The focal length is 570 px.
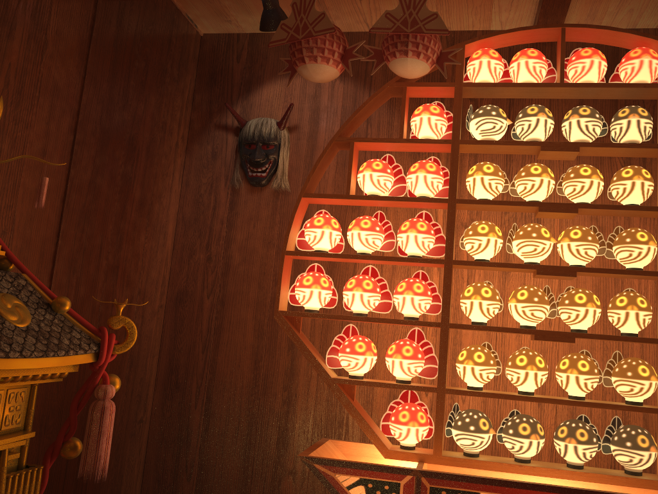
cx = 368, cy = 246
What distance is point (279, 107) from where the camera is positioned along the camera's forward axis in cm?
288

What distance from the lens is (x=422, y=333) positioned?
2071 millimetres

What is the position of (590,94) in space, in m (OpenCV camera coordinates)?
(0.81, -0.56, 2.07)

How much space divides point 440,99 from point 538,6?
0.58 m

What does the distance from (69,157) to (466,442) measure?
5.68ft

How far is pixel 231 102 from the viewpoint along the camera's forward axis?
9.62ft

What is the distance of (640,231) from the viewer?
1.92m

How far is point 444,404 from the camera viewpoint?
1.92 meters

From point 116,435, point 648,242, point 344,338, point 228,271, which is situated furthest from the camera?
point 228,271

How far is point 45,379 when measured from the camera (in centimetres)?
132

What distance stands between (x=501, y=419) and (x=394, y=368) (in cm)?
78

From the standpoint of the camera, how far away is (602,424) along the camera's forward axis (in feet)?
7.89

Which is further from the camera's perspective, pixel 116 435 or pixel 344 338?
pixel 116 435

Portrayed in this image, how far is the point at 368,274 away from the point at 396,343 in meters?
0.30

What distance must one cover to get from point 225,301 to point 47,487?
40.8 inches

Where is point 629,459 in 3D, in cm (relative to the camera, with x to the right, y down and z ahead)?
(83, 67, 180)

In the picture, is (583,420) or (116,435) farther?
(116,435)

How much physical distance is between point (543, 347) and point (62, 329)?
6.22 feet

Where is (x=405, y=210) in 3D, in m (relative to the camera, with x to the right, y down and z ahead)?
(0.17, -0.18, 2.69)

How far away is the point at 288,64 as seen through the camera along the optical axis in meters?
2.06

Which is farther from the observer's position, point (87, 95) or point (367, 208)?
point (367, 208)

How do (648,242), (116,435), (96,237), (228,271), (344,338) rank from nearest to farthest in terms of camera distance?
1. (648,242)
2. (344,338)
3. (96,237)
4. (116,435)
5. (228,271)

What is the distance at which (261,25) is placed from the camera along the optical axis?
2.39 meters
